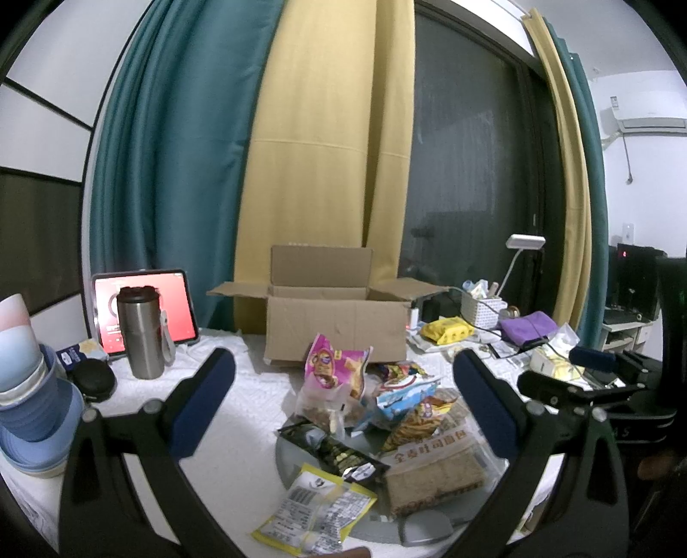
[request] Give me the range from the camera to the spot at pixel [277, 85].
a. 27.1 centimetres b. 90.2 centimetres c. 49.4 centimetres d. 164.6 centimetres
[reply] c.
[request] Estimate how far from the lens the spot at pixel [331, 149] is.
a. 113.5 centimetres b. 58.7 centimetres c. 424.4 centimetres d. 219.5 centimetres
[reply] b.
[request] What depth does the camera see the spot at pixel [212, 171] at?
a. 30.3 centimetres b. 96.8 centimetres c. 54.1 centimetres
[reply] c.
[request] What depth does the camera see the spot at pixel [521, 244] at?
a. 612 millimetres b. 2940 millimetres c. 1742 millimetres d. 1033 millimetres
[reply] a.
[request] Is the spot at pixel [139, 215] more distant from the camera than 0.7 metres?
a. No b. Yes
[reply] a.
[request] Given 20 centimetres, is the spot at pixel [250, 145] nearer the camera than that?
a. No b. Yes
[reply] a.
